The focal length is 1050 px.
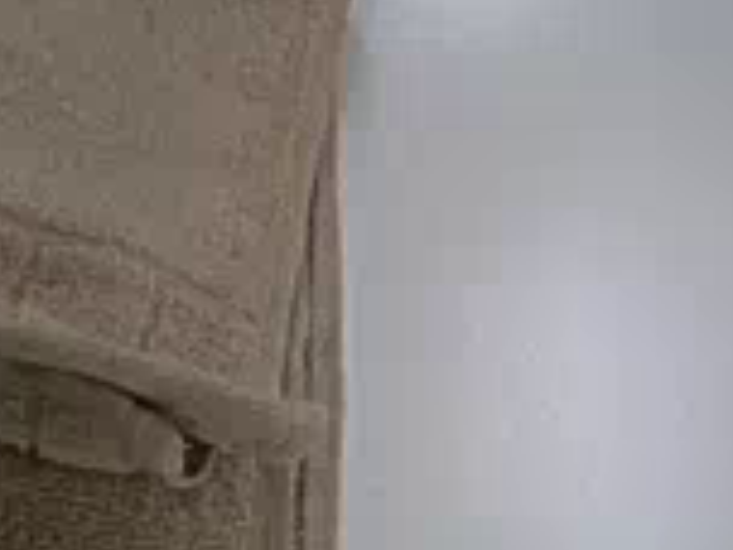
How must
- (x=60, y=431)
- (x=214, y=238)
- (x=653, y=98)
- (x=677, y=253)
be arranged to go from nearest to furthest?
(x=60, y=431), (x=214, y=238), (x=677, y=253), (x=653, y=98)

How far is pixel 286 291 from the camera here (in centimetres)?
26.1

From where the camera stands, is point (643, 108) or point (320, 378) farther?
point (643, 108)

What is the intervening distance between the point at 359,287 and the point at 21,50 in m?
0.11

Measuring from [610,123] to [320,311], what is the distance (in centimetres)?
16.9

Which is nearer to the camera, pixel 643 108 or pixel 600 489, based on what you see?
pixel 600 489

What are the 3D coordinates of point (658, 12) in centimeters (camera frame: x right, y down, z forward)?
(12.4, -11.2, 45.9)

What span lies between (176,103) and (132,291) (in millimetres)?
65

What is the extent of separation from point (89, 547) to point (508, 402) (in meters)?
0.13

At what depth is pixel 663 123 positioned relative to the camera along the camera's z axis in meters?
0.41

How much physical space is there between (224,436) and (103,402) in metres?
0.03

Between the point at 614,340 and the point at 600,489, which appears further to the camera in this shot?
the point at 614,340

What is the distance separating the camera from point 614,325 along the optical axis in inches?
12.87

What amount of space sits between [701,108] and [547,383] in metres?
0.18

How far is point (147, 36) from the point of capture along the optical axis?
0.29 metres

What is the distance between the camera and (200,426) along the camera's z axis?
220 mm

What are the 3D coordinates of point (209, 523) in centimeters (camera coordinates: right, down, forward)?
(-3.4, 5.4, 22.4)

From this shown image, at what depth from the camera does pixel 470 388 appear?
0.28 m

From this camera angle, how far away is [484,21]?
0.40 meters

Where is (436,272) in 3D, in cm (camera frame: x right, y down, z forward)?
(2.0, 0.0, 30.6)

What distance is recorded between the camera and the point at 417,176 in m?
0.33

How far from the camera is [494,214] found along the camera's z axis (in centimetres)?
33.2

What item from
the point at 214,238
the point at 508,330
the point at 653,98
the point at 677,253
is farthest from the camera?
the point at 653,98
